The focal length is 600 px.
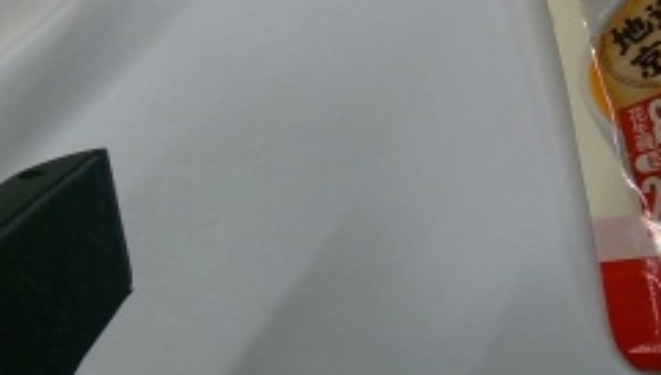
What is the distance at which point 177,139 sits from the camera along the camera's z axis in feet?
0.51

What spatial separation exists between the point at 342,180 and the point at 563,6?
0.217 feet

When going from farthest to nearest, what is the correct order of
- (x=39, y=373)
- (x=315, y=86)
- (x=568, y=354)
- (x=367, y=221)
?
(x=315, y=86) → (x=367, y=221) → (x=568, y=354) → (x=39, y=373)

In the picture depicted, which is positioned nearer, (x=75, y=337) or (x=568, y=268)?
(x=75, y=337)

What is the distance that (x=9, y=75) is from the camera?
176 mm

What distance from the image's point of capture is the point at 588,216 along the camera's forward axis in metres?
0.12

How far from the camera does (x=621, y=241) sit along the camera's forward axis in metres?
0.11

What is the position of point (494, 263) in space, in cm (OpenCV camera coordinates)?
(3.4, 1.6, 12.3)

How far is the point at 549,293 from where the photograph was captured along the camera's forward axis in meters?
0.12

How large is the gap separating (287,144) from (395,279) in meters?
0.04

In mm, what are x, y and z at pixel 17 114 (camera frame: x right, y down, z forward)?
(-85, -20, 169)

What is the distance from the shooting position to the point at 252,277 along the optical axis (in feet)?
0.43

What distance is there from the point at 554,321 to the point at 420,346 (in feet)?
0.09

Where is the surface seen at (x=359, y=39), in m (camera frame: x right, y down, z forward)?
(0.008, -0.039, 0.157)

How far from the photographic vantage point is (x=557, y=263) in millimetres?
120

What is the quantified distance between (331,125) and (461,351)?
0.06m

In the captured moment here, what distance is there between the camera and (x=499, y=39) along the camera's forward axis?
0.15 m

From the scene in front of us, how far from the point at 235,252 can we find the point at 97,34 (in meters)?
0.09

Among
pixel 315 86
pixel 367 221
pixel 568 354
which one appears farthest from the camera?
pixel 315 86

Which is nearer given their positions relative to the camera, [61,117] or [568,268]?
[568,268]

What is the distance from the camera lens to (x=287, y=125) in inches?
5.86

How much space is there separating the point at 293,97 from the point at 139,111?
4.2 centimetres
